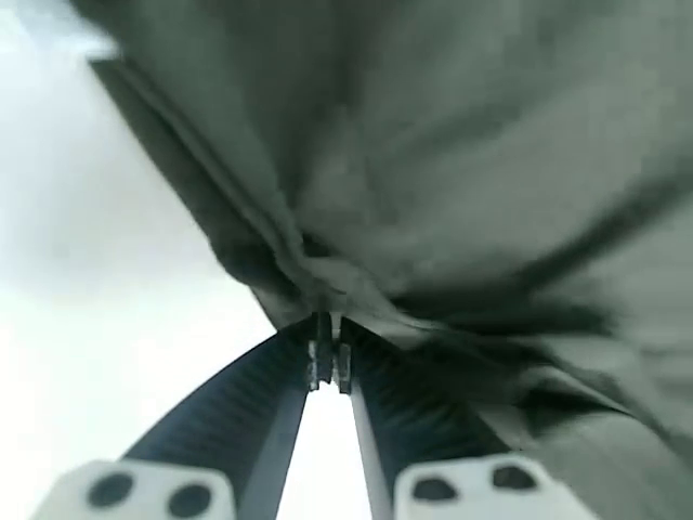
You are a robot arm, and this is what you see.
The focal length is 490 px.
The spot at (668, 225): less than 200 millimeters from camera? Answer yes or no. Yes
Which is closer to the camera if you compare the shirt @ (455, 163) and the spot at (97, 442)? The shirt @ (455, 163)
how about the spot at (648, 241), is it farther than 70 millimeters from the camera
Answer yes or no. Yes
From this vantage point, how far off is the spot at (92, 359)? 159 millimeters
